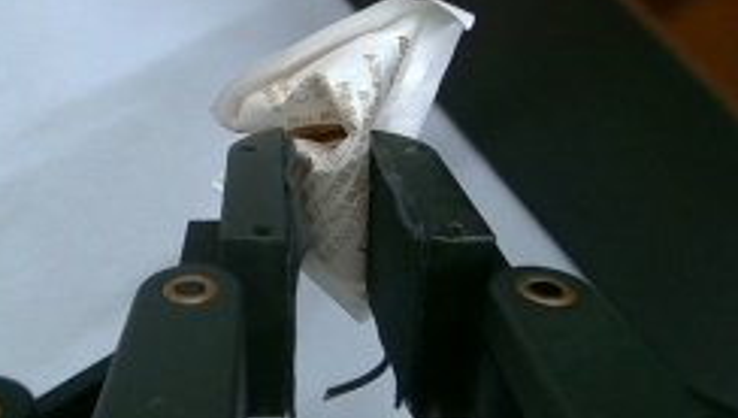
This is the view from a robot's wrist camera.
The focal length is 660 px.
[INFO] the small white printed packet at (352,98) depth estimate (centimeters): 10.3
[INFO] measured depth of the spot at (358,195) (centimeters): 10.0
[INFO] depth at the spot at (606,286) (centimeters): 16.0
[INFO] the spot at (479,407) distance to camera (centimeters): 8.0
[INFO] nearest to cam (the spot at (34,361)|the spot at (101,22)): spot at (34,361)
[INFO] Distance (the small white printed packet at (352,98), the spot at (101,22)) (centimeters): 8.2
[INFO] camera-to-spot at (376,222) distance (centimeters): 9.5
